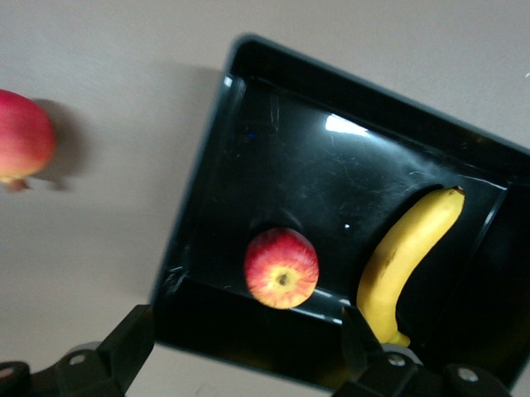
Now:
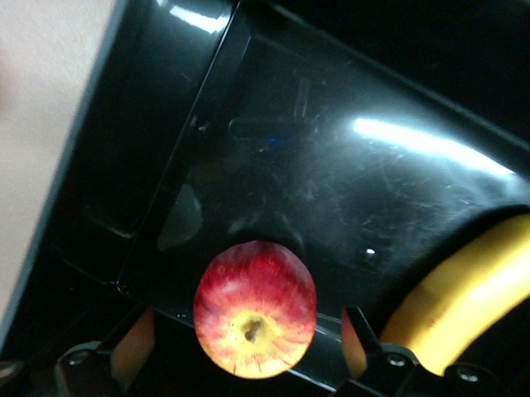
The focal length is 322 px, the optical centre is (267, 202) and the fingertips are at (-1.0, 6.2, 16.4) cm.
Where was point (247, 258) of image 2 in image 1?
[273, 237]
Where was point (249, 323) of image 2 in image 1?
[280, 275]
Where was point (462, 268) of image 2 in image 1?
[402, 228]
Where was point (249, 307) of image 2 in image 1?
[280, 264]
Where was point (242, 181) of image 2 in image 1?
[259, 191]
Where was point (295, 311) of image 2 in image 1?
[306, 263]
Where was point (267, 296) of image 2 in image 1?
[289, 256]
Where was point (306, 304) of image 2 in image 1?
[312, 259]
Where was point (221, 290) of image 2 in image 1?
[263, 257]
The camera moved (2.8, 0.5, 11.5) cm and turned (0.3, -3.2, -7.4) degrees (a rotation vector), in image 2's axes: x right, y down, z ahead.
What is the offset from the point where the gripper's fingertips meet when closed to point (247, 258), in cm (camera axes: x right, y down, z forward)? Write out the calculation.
Match in image 1: (273, 237)
Lens distortion: small
Corrected for the turn = (273, 237) rotated by (-0.3, 3.2, 7.4) degrees = (286, 240)
Parallax in x = 286 - 247 = 39 px
Pixels from centre = 286 - 267 = 19 px
Depth = (focal length × move right - pixels from centre × move ahead) / parallax = (322 × 2.8 - 19 × 11.5) / 39 = (901.6 - 218.5) / 39 = 683.1 / 39 = 17.5 cm
Right of the camera = (x - centre x) × depth / focal length = (247 - 267) × 17.5 / 322 = -1.1 cm
Down from the camera = (y - centre y) × depth / focal length = (258 - 202) × 17.5 / 322 = 3.0 cm
Offset = (right, down, depth) - fingertips = (-1.1, 3.0, 17.5) - (-1.0, 6.2, 16.4) = (-0.1, -3.2, 1.1) cm
Between the fingers? no
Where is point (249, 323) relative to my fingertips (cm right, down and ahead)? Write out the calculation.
Match in image 1: (280, 275)
Lens distortion: small
Corrected for the turn = (280, 275) rotated by (-0.3, 3.2, 7.4) degrees = (288, 279)
Parallax in y = 279 - 323 = -44 px
Pixels from centre = 279 - 202 = 77 px
Depth = (focal length × move down - pixels from centre × move ahead) / parallax = (322 × 0.5 - 77 × 11.5) / (-44) = (161 - 885.5) / (-44) = -724.5 / (-44) = 16.5 cm
Right of the camera = (x - centre x) × depth / focal length = (249 - 267) × 16.5 / 322 = -0.9 cm
Down from the camera = (y - centre y) × depth / focal length = (323 - 202) × 16.5 / 322 = 6.2 cm
Offset = (right, down, depth) - fingertips = (-0.9, 6.2, 16.5) - (-1.0, 6.2, 16.4) = (0.1, 0.0, 0.1) cm
Between the fingers? yes
